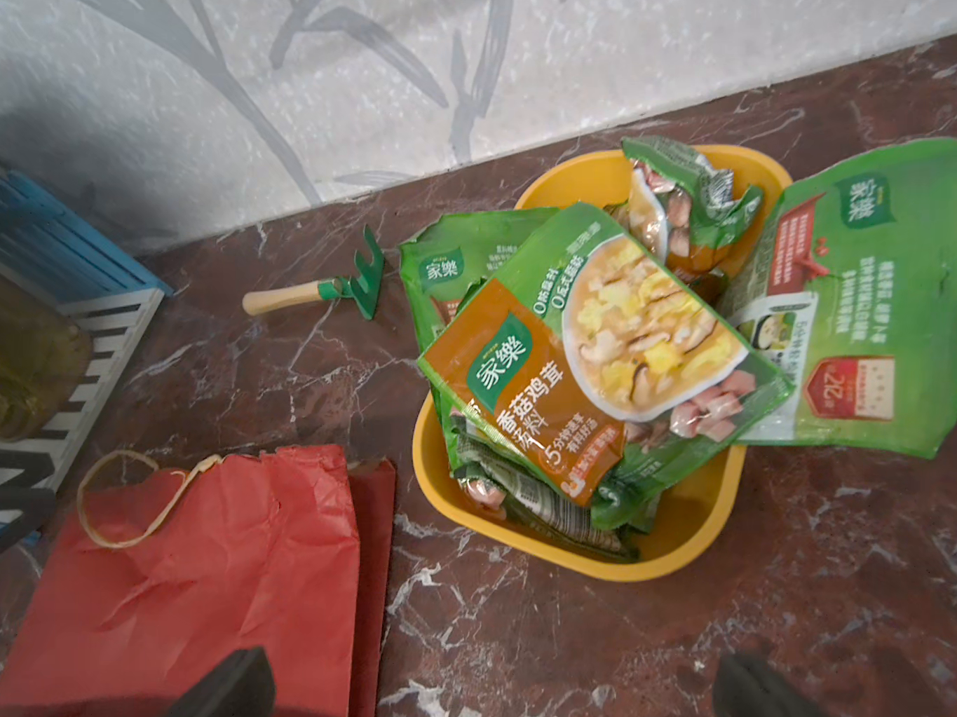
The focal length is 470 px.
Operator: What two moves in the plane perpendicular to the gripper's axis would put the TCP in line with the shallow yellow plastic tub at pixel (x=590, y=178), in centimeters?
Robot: Shift 6.7 centimeters right and 7.0 centimeters up.
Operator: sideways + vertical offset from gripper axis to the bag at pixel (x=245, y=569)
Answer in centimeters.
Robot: The alignment correction needed for the bag at pixel (x=245, y=569) in the tool frame is 16.8 centimeters left and 15.3 centimeters down.
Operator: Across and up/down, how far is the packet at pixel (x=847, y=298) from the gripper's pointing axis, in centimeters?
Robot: The gripper should go 14.1 centimeters right and 3.8 centimeters up.
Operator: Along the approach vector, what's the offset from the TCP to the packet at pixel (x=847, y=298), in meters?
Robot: 0.122 meters forward.
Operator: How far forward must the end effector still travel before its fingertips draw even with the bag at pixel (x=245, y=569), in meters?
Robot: Approximately 0.176 meters.
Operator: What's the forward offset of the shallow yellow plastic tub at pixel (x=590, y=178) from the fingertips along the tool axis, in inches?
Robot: 11.4 inches more.
